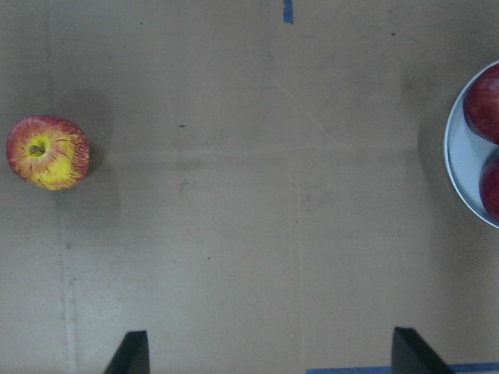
- required lateral move for the plate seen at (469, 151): right
- camera range to the plate: 41.1 centimeters
- Aim at the plate image vertical direction: up
